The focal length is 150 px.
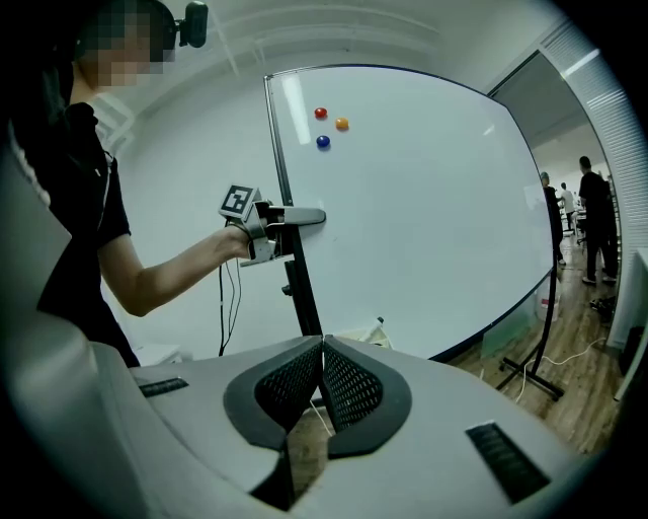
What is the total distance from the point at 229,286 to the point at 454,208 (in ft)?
3.762

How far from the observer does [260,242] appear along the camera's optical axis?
0.264 metres

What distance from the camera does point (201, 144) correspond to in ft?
2.846

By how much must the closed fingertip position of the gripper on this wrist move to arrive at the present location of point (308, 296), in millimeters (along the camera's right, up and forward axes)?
(-25, -22, 187)

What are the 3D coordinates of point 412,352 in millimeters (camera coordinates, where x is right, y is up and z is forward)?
(202, -217, 293)

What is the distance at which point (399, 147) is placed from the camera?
291 mm

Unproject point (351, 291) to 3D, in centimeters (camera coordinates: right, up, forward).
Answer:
(5.3, -6.5, 29.3)

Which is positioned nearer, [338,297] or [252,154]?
[338,297]

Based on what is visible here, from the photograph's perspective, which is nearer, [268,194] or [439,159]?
[439,159]

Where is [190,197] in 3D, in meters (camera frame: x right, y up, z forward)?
(-0.990, 0.452, 0.876)

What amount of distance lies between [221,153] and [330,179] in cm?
116.1

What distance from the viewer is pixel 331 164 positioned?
11.34 inches

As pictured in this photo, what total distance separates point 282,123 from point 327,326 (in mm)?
463

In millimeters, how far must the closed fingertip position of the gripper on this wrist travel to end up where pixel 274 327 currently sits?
946

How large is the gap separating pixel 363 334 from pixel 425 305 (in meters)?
0.153

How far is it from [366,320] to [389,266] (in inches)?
4.74

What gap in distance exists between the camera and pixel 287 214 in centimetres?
26.3

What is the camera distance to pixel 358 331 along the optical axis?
28.8cm

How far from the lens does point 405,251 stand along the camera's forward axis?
0.970 feet

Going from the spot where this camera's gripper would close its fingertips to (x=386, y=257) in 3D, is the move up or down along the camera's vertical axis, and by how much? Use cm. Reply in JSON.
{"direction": "up", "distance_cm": 5.4}

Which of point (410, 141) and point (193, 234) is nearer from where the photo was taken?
point (410, 141)

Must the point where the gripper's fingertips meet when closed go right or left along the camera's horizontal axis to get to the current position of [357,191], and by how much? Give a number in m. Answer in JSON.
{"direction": "right", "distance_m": 0.074}

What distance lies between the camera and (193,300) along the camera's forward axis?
0.882 meters

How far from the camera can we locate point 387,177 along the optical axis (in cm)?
29.2

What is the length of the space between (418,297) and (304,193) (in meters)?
0.324
